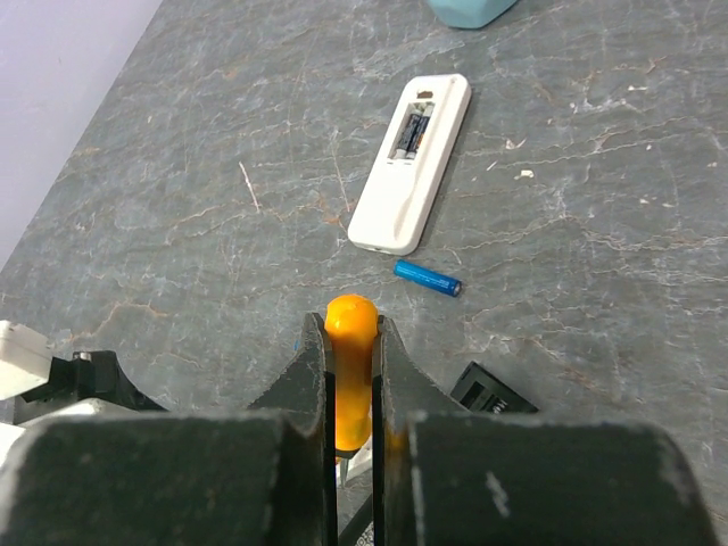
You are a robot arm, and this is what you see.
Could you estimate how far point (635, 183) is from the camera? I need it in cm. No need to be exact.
About 23 cm.
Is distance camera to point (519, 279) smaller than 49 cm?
Yes.
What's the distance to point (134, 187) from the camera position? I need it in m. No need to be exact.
Around 0.48 m.
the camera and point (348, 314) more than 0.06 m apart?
Yes.
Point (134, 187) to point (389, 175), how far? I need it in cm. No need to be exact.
Around 33 cm.
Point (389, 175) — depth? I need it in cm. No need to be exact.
It's roughly 29 cm from the lens.
